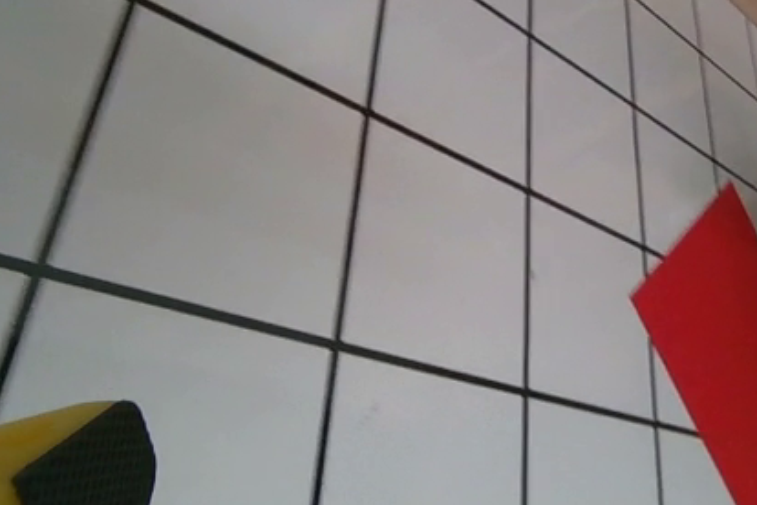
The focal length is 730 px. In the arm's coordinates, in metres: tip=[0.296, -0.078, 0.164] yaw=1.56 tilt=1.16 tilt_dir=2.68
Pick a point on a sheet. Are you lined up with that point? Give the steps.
Sheet: pixel (739, 361)
Where the gripper would land if lowered straight down: (83, 500)
Gap right in the image: about 0.372 m
Gap up in the image: about 0.105 m
Image right, in the arm's axes = (cos(yaw), sin(yaw)) = (cos(1.56), sin(1.56)) = (0.011, 1.000)
Image up, in the arm's axes = (-sin(yaw), cos(yaw)) = (-1.000, 0.011)
Move = gap right * image right + gap up * image up = 0.372 * (0.011, 1.000) + 0.105 * (-1.000, 0.011) = (-0.101, 0.373) m
Target = tip + move = (0.296, -0.078) + (-0.101, 0.373) = (0.195, 0.295) m
Length of the move = sqrt((-0.101)^2 + 0.373^2) = 0.386 m
Lined up (within 0.02 m)? 0.386 >= 0.02, so no
